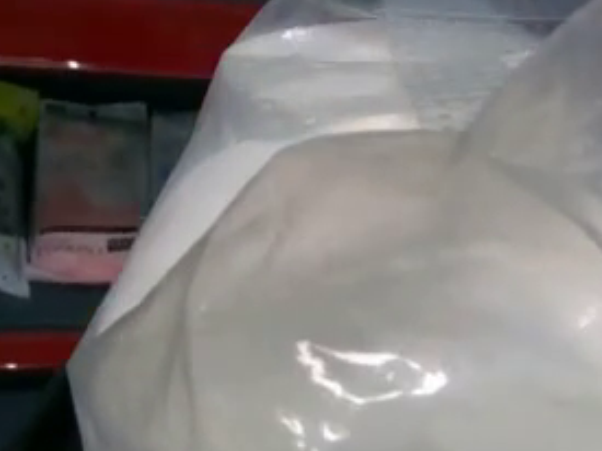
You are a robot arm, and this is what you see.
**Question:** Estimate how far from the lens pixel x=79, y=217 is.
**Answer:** Estimated at 70.7 cm.

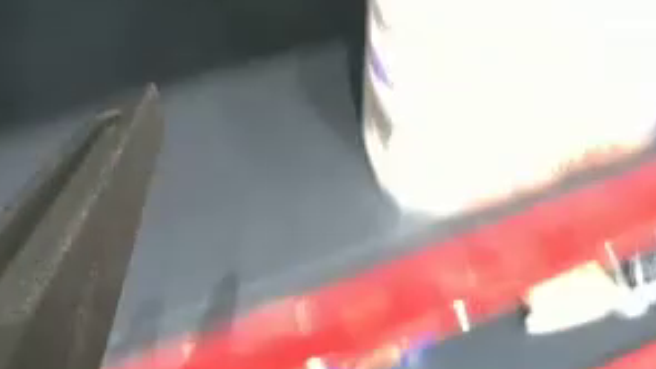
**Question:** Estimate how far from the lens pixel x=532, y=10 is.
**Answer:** Estimated at 25.7 cm.

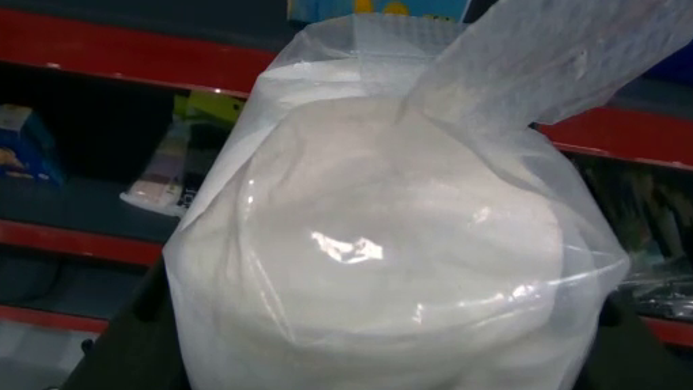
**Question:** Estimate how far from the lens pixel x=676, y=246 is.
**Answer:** Estimated at 72.9 cm.

